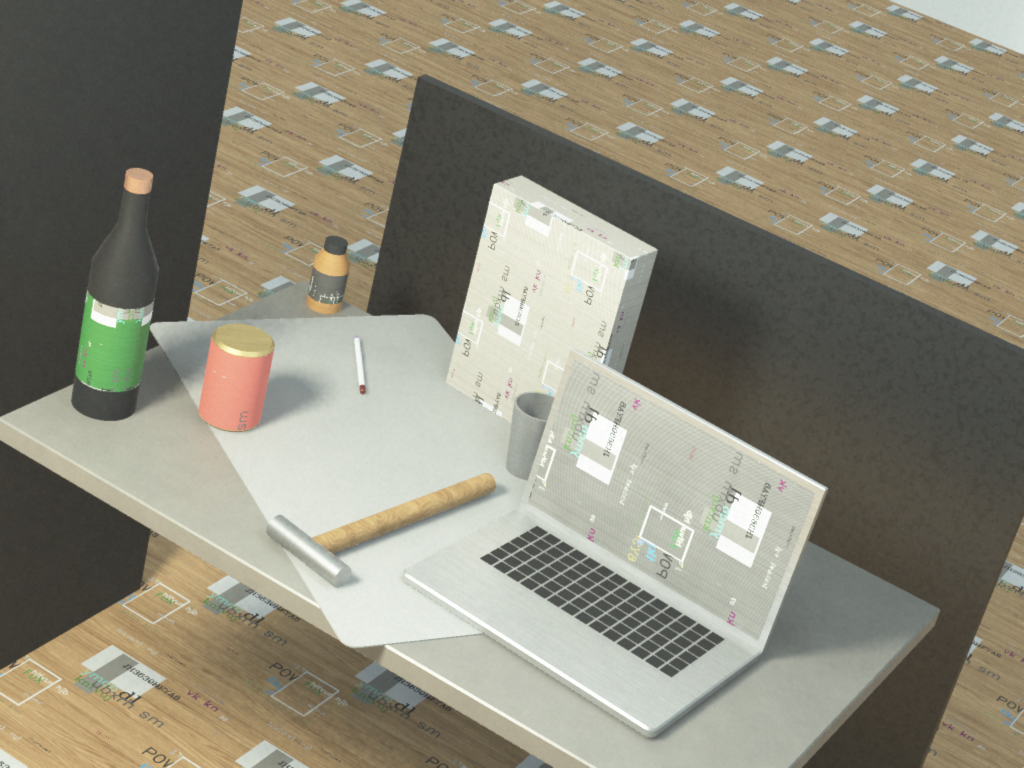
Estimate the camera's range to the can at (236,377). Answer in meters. 2.54 metres or so.
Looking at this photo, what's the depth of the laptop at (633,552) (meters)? 2.48 metres or so.
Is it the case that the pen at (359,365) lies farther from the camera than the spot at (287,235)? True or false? False.
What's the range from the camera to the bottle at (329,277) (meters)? 2.86 metres, roughly.
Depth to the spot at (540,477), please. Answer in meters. Somewhere near 2.54 metres.
